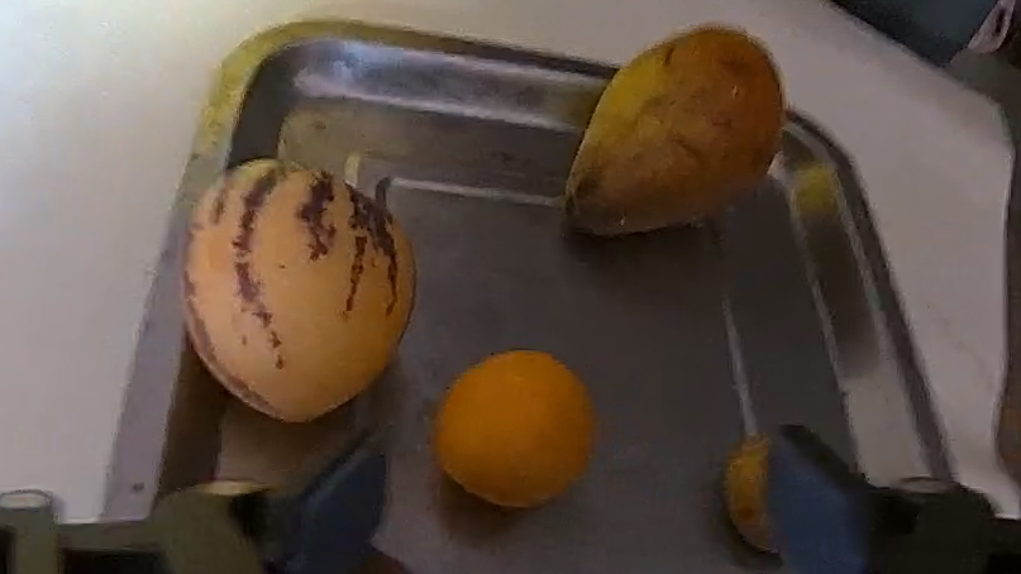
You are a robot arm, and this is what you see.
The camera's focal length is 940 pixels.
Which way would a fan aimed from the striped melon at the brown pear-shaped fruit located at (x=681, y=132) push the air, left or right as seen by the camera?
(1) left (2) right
(2)
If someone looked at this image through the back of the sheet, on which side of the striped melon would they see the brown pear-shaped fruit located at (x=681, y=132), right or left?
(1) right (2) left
(2)
